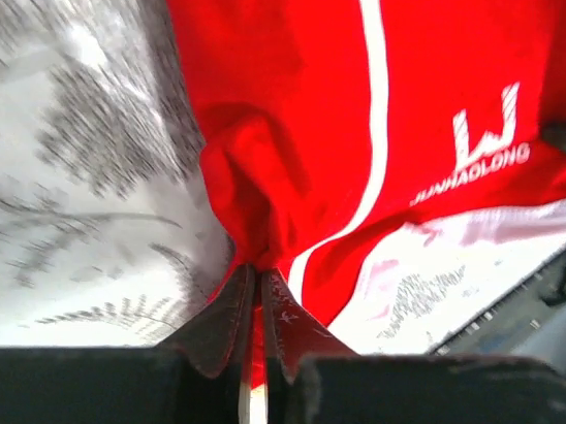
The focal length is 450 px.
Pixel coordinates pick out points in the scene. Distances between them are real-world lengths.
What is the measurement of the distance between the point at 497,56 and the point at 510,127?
35 mm

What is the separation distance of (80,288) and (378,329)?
0.188 metres

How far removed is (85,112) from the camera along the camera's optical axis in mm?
113

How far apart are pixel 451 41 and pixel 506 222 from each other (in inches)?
5.77

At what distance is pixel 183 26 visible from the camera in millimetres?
108

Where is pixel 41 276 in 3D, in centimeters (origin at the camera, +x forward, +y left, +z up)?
(13.1, 7.4, -2.0)

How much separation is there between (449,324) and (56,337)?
27.6cm

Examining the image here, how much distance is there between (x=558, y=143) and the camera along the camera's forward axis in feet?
0.642

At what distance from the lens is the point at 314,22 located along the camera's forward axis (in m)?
0.115

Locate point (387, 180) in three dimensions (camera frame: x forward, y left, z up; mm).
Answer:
(166, -38, 12)

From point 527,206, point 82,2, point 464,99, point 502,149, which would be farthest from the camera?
point 527,206

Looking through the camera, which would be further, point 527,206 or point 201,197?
point 527,206

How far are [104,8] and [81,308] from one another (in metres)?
0.095

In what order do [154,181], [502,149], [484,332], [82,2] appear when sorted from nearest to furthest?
[82,2] → [154,181] → [502,149] → [484,332]

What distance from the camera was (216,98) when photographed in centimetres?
11.9

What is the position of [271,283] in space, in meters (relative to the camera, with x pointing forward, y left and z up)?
(0.122, 0.003, -0.020)

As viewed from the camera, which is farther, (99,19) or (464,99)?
(464,99)

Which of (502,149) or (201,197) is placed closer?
(201,197)

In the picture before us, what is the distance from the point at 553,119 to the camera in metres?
0.194

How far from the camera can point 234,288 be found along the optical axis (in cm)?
11.7

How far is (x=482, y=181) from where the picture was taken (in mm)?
203

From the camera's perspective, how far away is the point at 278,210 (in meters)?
0.132
